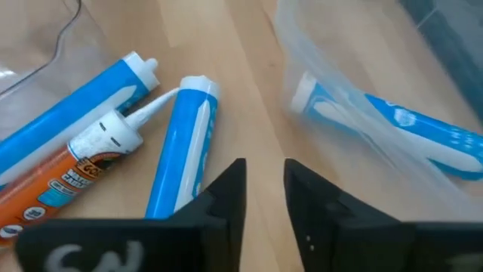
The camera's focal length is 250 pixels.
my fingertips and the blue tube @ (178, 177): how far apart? roughly 16.3 cm
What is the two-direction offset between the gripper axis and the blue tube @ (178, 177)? left: 7.6 cm; down: 7.2 cm
